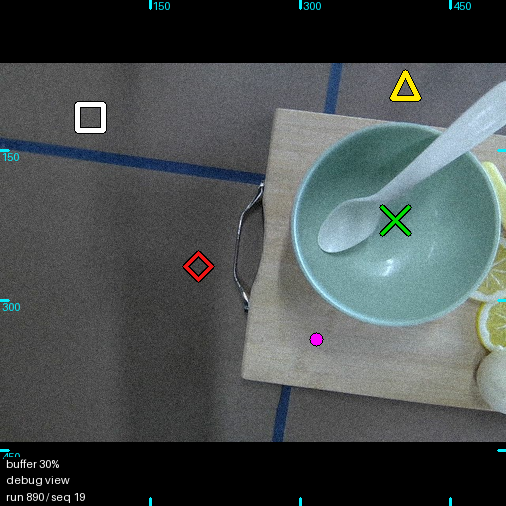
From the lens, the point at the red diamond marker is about 0.34 meters away.
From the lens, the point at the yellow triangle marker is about 0.32 meters away.
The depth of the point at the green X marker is 0.29 meters.
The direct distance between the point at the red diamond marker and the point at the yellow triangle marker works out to 0.25 meters.
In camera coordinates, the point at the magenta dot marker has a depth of 0.32 meters.
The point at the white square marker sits 0.33 meters from the camera.
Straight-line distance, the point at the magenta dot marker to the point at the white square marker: 0.28 meters.
